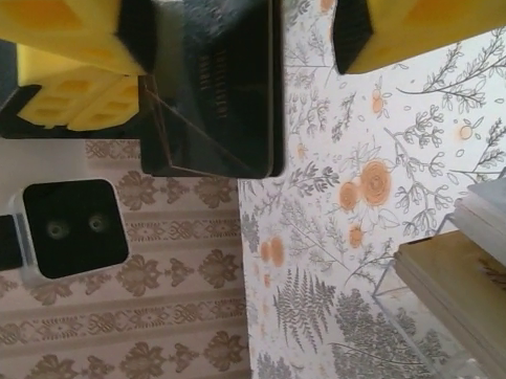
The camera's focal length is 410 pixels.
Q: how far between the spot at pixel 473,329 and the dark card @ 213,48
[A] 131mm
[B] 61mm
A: A
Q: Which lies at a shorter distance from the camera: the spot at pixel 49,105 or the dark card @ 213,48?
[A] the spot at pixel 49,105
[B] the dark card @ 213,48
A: B
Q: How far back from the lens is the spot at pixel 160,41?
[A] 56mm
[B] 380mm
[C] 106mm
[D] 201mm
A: C
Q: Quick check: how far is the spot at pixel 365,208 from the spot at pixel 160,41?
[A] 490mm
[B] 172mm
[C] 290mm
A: C
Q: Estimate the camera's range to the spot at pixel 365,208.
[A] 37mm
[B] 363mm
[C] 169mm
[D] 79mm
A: B
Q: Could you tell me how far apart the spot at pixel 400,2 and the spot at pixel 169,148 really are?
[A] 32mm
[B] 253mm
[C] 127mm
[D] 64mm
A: D
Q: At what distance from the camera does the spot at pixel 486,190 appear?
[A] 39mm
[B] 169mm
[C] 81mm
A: B
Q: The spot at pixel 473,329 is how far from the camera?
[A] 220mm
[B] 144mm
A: B
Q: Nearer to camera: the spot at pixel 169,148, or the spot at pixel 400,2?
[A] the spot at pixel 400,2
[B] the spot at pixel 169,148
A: A
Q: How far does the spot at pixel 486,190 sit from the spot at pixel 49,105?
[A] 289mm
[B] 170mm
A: B
